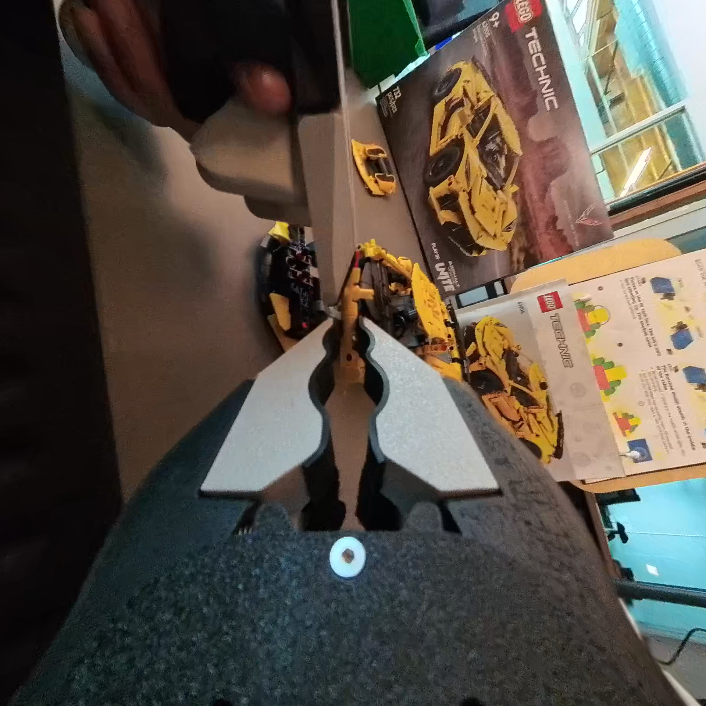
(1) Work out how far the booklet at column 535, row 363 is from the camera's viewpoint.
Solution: 0.416 m
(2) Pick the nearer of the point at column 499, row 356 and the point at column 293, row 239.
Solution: The point at column 293, row 239
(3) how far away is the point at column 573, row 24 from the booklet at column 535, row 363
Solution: 5.721 m
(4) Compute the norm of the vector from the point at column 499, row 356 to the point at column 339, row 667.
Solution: 0.449 m
